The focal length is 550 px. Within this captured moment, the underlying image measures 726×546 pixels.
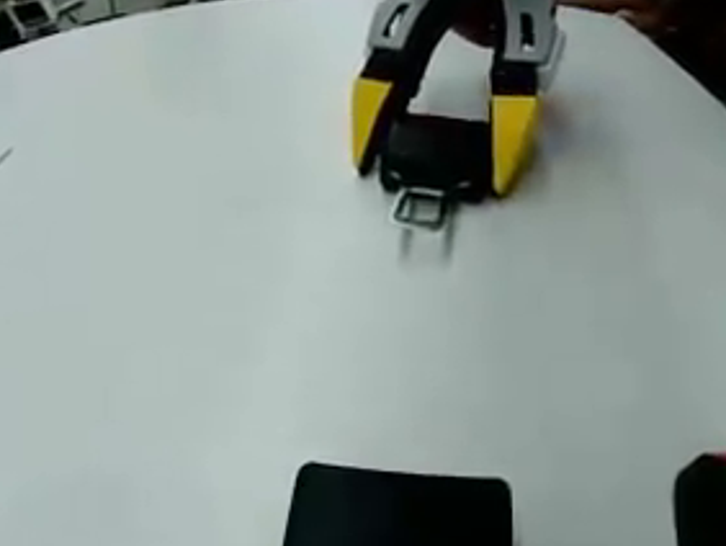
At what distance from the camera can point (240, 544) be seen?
12.9 cm

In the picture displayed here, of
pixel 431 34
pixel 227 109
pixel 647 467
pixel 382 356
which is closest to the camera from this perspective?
pixel 647 467

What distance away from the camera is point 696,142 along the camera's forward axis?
325 millimetres

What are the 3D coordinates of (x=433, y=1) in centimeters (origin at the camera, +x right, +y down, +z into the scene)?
(3.8, -15.3, 27.6)

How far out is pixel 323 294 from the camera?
0.204m

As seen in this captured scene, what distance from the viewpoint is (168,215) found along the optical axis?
25.3cm

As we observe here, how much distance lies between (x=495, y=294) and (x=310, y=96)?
22.1cm

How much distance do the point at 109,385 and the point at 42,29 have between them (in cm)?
417.0

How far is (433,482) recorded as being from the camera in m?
0.103

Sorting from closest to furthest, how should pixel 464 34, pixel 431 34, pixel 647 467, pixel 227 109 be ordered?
pixel 647 467, pixel 431 34, pixel 464 34, pixel 227 109

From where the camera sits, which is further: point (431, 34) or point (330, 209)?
point (431, 34)

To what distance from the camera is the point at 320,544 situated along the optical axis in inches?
3.80

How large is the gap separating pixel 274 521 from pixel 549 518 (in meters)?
0.077

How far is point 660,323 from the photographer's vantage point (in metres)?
0.190

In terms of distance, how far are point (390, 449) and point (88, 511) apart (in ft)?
0.308

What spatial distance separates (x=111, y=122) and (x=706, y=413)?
0.395 meters

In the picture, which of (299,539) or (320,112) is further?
(320,112)

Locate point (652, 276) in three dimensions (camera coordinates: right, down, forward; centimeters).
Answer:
(12.4, -0.2, 21.2)

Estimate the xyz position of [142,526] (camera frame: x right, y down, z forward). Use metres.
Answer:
(-0.064, 0.070, 0.133)

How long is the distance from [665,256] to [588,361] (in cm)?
8.7

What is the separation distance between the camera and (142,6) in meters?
3.843

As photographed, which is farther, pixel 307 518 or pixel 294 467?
pixel 294 467

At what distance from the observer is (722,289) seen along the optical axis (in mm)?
206
